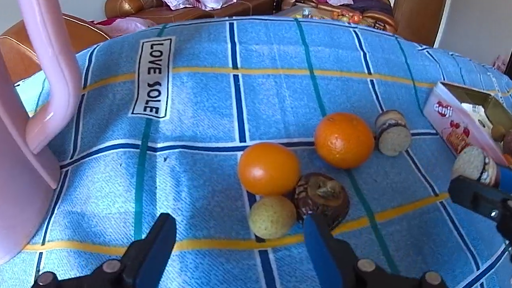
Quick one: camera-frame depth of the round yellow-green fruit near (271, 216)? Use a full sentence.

The round yellow-green fruit near (271, 216) appears at a camera distance of 12.9 cm.

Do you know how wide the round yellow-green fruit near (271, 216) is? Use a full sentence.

The round yellow-green fruit near (271, 216) is roughly 2.7 cm across.

